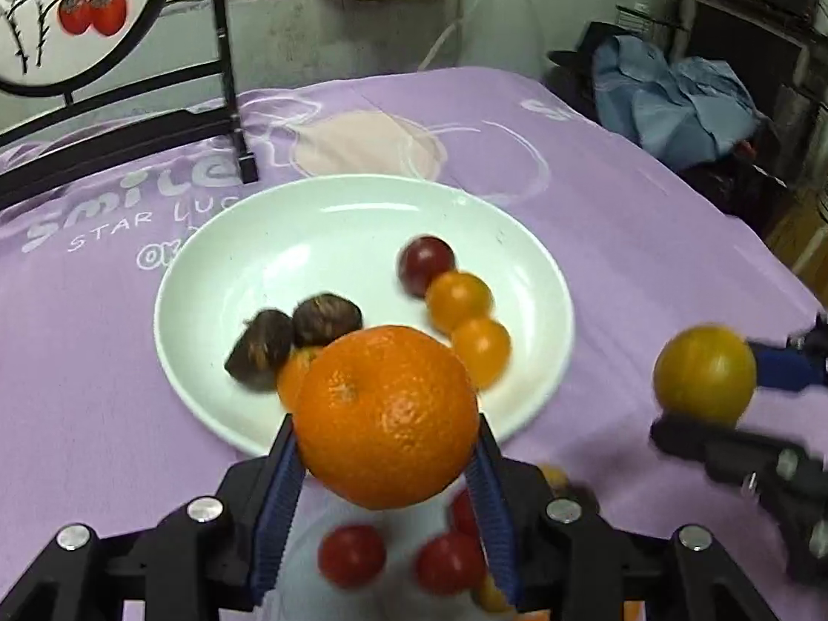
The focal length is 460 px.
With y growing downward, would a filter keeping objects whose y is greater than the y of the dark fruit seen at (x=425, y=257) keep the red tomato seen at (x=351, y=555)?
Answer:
Yes.
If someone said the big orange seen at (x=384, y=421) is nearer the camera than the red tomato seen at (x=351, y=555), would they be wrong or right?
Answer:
Right.
